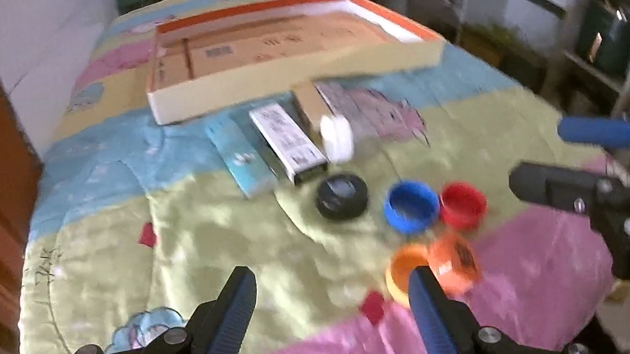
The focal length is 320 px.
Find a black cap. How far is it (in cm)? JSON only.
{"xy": [341, 195], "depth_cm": 17.7}
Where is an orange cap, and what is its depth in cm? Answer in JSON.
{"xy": [451, 258], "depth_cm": 13.9}
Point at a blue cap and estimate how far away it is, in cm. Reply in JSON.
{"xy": [411, 204], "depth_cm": 18.6}
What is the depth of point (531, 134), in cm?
24.8
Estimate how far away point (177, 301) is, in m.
0.139
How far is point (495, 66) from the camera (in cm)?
123.8
